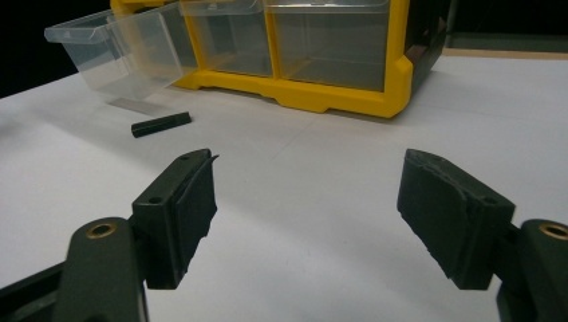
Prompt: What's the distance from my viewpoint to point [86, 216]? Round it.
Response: 21 cm

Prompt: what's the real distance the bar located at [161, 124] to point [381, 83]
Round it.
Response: 22 cm

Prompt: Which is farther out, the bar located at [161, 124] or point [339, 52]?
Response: The bar located at [161, 124]

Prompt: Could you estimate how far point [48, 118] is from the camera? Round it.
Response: 38 cm

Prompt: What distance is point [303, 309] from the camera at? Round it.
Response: 14 cm

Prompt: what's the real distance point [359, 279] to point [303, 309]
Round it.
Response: 3 cm

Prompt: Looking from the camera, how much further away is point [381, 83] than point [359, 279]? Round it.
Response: 10 cm

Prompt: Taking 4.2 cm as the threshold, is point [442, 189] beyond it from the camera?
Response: Yes

